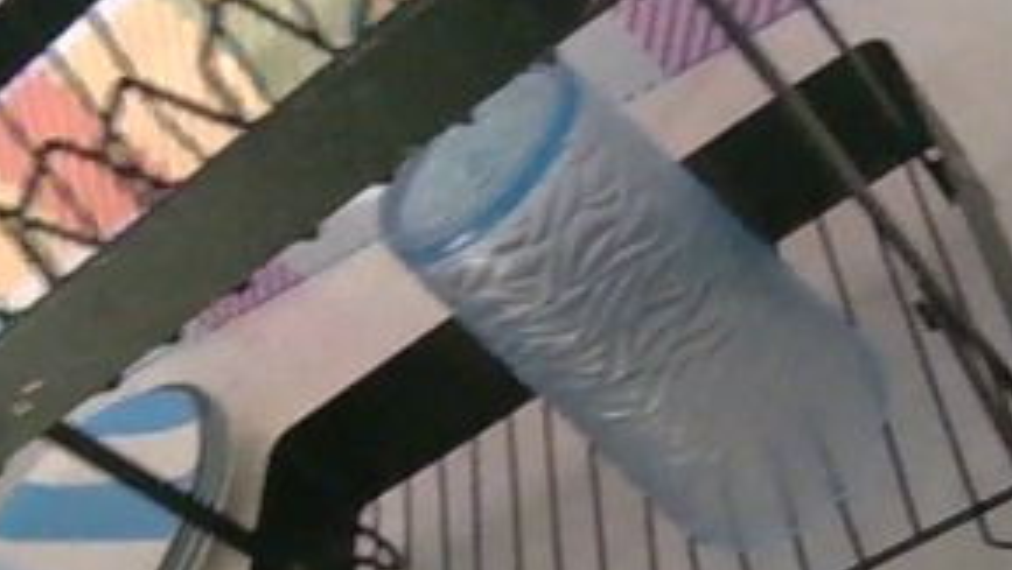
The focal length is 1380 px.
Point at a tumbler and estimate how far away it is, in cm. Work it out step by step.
Position in the image: (642, 337)
Endpoints: (557, 407), (734, 219)
Size in the image = sqrt((734 - 557)^2 + (407 - 219)^2) = 258 px
True size: about 7.0 cm
Depth = focal length * true size / size in the image = 1380 * 7.0 / 258 = 37.4 cm
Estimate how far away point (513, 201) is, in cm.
32.8
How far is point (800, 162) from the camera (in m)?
0.463
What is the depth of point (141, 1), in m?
0.653
